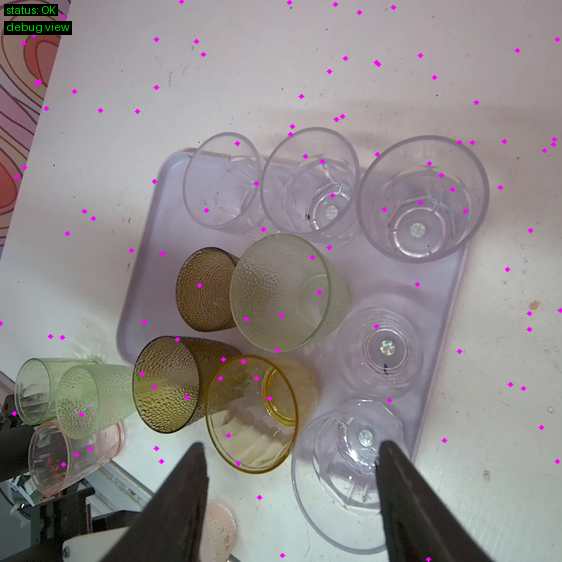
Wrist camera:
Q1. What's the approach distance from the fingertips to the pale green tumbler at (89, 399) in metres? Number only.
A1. 0.188

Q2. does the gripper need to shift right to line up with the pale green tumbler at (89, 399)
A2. no

